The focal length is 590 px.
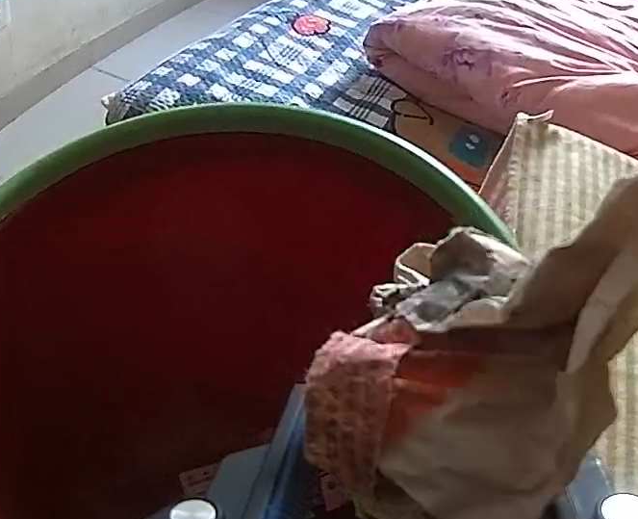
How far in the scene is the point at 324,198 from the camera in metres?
0.28

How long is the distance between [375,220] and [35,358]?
17.6 cm

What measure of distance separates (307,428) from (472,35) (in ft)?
3.19

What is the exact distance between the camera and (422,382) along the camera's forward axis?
0.08 metres

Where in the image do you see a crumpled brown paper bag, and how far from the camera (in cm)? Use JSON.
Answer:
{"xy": [504, 380], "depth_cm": 7.9}

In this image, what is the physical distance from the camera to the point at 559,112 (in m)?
0.86

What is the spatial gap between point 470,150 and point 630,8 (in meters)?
0.68

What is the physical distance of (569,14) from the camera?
40.66 inches

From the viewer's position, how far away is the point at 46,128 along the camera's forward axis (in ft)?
5.09

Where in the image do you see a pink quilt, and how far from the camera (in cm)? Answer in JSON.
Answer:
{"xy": [610, 72], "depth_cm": 91.0}

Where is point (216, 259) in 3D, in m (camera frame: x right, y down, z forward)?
(-0.053, 0.000, 0.299)

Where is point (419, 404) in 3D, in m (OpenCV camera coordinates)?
(0.014, 0.021, 0.083)

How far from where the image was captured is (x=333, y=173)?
0.27 m

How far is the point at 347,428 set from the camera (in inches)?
3.44

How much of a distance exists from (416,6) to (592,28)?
357mm

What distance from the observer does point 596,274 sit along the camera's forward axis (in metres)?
0.07

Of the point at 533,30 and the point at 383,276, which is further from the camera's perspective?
the point at 533,30

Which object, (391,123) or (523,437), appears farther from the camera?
(391,123)

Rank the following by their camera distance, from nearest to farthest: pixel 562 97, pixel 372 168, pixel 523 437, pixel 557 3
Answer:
pixel 523 437 → pixel 372 168 → pixel 562 97 → pixel 557 3
